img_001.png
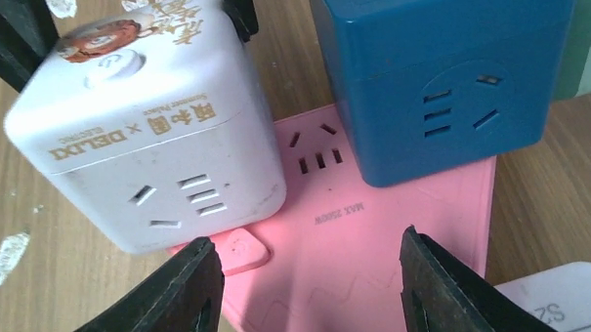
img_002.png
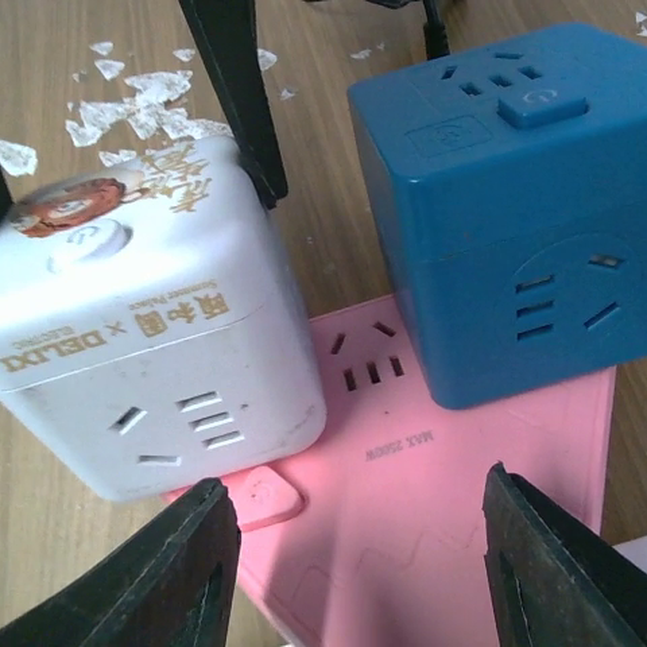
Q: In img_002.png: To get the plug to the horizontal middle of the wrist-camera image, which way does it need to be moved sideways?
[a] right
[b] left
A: b
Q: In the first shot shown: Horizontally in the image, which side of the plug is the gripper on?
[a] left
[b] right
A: a
